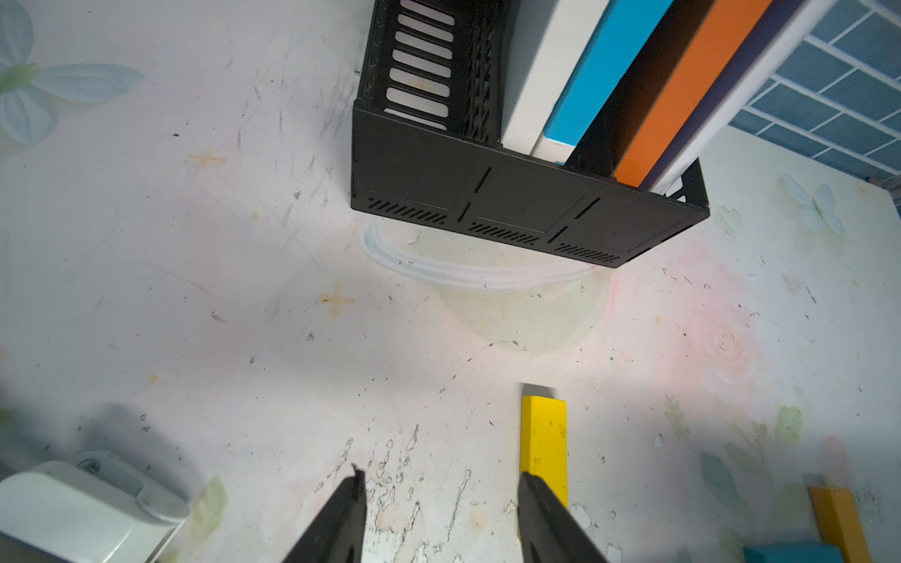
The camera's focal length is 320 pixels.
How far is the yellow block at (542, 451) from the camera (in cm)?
23.5
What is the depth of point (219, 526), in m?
0.176
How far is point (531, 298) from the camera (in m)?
0.270
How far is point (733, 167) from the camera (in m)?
0.409
